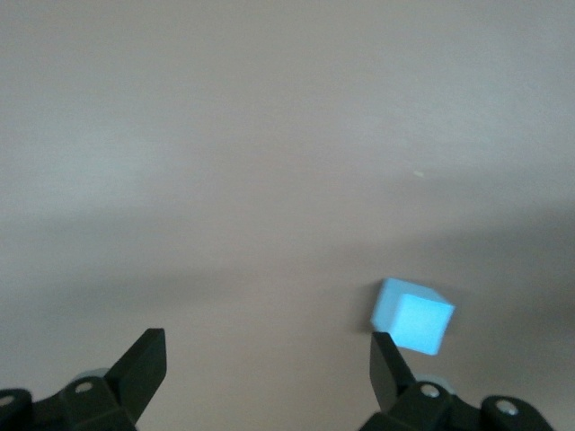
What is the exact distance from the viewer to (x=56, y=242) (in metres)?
0.421

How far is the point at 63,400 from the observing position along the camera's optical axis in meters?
0.098

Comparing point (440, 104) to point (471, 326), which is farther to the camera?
point (471, 326)

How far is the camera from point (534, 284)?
432mm

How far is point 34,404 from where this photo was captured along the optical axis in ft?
0.334

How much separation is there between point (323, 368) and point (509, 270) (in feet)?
0.863

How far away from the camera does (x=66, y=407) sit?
95 mm

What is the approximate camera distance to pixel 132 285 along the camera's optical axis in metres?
0.429

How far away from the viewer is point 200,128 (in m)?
0.406

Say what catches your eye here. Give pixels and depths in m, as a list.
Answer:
- blue block (412, 320): 0.368 m

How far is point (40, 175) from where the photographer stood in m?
0.411

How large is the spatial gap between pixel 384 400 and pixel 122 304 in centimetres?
39.3

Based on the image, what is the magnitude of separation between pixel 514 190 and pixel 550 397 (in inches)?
10.89

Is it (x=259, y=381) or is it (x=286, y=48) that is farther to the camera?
(x=259, y=381)

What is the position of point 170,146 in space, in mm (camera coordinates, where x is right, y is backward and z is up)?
(-141, -409, 85)

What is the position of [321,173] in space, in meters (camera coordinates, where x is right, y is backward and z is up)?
(0.037, -0.414, 0.054)

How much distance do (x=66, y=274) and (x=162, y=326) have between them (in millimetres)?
133
